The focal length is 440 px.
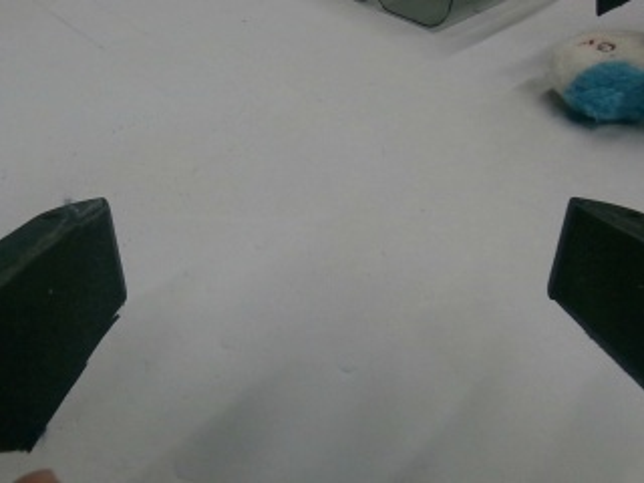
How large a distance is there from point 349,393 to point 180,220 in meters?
0.090

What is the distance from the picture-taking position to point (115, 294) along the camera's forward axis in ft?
0.273

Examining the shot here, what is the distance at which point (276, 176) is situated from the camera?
18.7cm

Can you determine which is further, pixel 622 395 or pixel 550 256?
pixel 550 256

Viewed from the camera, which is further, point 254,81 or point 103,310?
point 254,81

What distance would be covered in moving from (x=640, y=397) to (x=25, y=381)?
158 mm

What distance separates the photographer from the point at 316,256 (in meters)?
0.159

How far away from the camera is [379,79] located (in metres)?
0.251

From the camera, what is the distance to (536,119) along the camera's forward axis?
0.765 feet

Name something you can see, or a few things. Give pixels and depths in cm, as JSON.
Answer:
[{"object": "toy", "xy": [616, 73], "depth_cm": 21.3}]

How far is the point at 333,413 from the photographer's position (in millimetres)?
121

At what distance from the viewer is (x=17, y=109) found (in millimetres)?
206

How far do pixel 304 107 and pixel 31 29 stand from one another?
18.5 cm

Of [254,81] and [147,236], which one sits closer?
[147,236]

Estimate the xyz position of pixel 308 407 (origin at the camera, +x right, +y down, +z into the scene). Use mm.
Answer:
(-4, 46, 121)

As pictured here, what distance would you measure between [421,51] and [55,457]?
0.279 m

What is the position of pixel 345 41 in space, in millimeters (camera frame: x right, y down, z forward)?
(15, -129, 282)

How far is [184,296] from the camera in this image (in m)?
0.143
